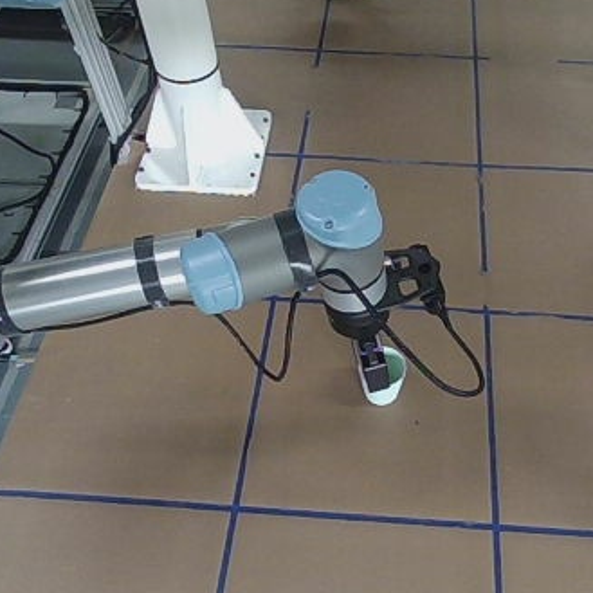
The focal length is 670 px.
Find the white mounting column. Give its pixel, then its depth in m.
(195, 136), 1.360 m
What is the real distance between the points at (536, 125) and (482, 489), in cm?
91.3
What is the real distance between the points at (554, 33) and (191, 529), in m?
1.537
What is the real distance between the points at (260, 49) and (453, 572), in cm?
136.1
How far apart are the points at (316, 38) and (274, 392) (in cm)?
105.4
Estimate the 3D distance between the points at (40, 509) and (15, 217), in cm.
165.4
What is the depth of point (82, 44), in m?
1.253
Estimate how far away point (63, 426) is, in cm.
110.3
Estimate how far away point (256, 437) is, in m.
1.091
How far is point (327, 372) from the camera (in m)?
1.161
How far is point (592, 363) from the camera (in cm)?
117.4
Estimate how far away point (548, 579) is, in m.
0.965
